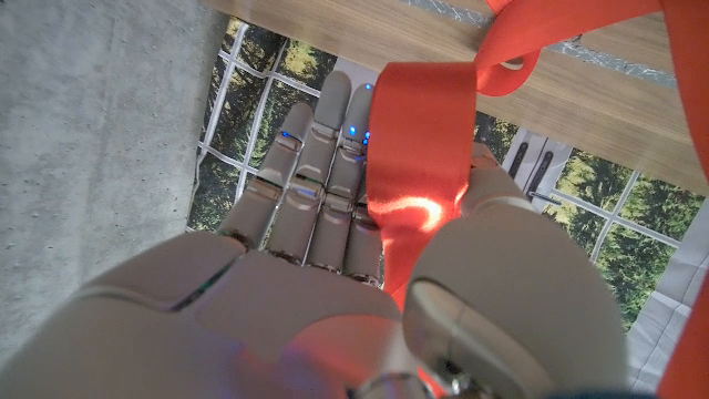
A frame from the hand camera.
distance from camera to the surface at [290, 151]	12 cm
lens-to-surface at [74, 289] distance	52 cm
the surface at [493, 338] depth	4 cm
